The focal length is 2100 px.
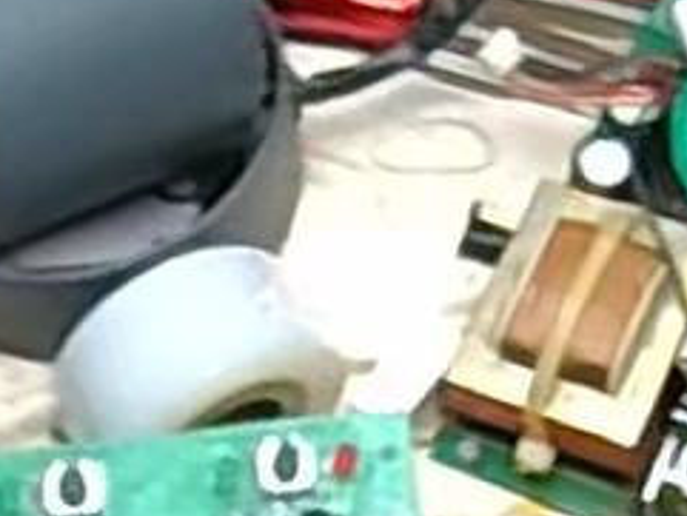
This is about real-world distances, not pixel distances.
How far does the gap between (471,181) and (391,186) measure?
2.1 cm

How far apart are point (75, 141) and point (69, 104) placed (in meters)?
0.010

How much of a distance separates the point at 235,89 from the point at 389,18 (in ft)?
0.229

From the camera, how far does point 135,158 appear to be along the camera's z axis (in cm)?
50.2

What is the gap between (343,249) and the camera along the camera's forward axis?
1.740ft

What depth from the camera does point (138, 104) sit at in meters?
0.492

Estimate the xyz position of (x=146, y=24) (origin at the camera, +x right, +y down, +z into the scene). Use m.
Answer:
(-0.045, -0.053, 0.482)

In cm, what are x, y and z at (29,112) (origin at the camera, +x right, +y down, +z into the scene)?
(-7.0, -3.3, 47.4)

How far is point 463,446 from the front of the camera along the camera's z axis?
500mm

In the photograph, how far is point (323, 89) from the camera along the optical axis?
52.7cm

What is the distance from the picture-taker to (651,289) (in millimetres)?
475

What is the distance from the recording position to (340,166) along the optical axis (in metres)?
0.543

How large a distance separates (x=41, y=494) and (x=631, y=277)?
14.0 cm

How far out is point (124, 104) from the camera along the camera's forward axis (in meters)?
0.490

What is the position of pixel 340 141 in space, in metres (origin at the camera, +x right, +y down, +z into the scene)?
(-0.001, -0.031, 0.549)

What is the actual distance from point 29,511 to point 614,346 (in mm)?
133

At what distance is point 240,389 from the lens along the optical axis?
46.2 centimetres
